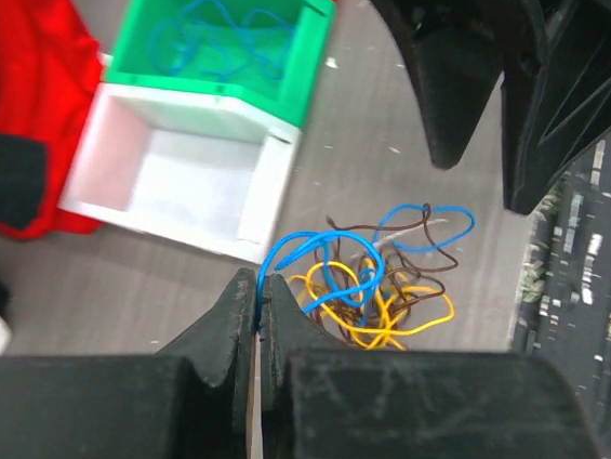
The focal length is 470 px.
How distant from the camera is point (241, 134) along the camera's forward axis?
1.390 ft

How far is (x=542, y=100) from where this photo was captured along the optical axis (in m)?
0.174

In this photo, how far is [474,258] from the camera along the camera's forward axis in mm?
372

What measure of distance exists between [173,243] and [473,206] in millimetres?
269

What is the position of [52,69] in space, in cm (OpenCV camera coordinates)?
(-27.7, -17.5, 48.3)

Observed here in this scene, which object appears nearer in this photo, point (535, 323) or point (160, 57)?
point (535, 323)

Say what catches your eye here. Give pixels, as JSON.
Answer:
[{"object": "blue cable", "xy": [314, 245]}]

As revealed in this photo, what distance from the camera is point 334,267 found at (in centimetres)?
39.6

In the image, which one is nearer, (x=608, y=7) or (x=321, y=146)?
(x=608, y=7)

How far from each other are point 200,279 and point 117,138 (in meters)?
0.156

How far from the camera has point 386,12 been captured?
206mm

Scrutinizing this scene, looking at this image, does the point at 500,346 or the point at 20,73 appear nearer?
the point at 500,346

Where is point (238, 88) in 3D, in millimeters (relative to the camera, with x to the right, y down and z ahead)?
(-54, -112, 366)

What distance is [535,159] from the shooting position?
0.639 ft

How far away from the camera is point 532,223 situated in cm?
36.6

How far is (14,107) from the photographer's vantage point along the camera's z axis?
494 millimetres

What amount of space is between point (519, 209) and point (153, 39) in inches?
14.89

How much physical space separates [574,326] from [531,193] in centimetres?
18.6
